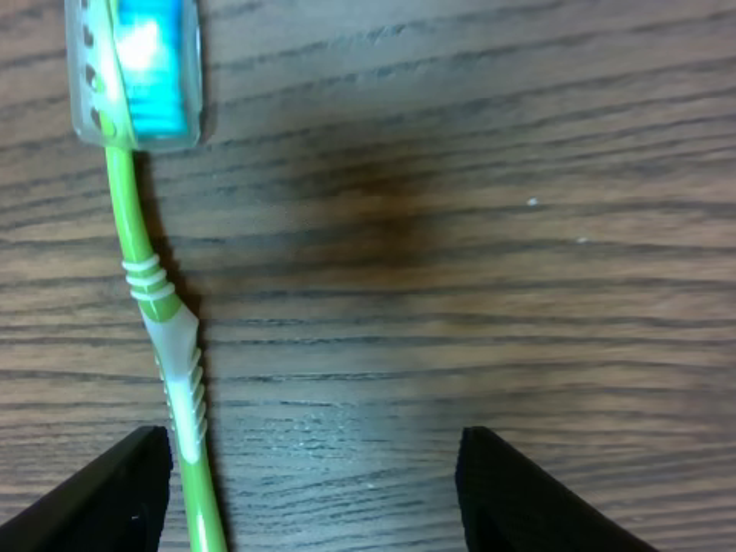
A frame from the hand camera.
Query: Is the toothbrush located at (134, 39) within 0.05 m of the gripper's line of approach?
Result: no
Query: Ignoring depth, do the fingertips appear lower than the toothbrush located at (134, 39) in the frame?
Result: yes
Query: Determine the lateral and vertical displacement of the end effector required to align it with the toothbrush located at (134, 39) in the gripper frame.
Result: 0.032 m to the left, then 0.073 m up
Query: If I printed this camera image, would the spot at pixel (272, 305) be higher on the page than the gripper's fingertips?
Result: yes
